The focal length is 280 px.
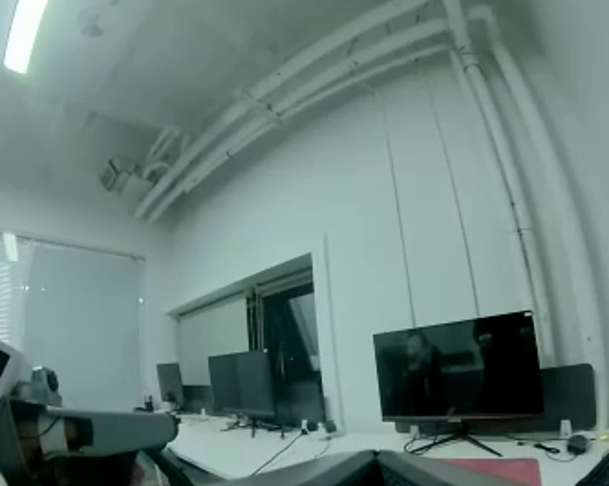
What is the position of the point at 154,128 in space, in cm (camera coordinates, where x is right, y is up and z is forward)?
(-150.9, 117.2, 278.5)

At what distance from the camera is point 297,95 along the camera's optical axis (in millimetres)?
1930

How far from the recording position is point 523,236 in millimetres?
895

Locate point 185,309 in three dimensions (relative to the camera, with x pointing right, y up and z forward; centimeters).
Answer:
(-129.6, -66.0, 295.1)

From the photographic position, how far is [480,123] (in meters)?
1.176

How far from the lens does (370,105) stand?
5.898 feet

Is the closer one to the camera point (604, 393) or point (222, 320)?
point (604, 393)

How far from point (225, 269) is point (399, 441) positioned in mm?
1893

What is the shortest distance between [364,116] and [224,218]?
1487 mm

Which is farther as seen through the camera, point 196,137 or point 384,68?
point 196,137

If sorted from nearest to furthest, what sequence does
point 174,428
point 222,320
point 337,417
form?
point 174,428 < point 337,417 < point 222,320

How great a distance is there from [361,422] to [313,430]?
0.816 feet

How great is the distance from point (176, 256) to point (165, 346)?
3.265 feet

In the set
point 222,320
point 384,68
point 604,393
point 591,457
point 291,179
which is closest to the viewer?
point 591,457

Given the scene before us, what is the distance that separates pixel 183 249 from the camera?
10.157 ft

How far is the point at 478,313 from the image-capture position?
984mm

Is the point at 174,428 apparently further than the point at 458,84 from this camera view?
No

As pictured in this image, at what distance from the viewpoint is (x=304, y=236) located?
1.826m

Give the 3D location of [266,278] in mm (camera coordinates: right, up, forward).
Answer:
(-295, -263, 2149)

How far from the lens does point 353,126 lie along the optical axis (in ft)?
5.993

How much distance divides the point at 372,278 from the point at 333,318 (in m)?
0.318

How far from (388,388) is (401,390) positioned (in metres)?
0.058

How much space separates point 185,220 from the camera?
327.1 centimetres
